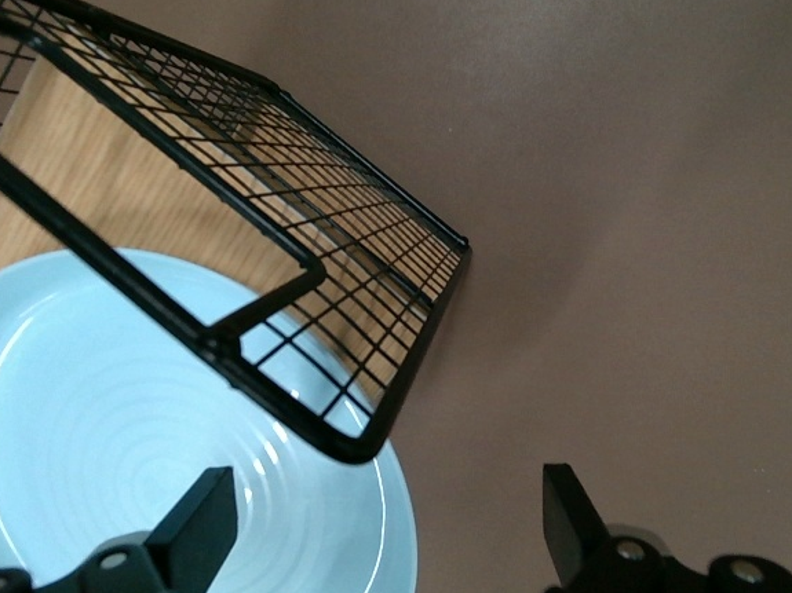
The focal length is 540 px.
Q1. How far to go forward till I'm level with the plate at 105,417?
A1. In the gripper's forward direction, the gap from the tips to the plate at 105,417 measures 2.4 cm.

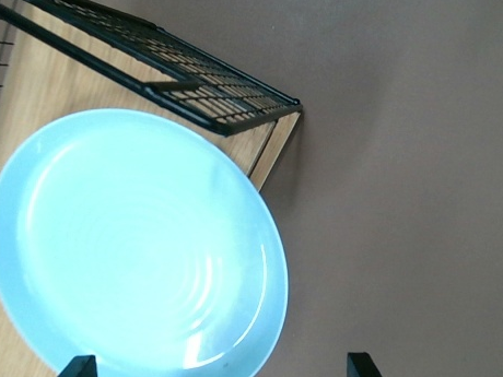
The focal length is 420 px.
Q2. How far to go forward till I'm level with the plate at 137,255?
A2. In the gripper's forward direction, the gap from the tips to the plate at 137,255 measures 9.3 cm.

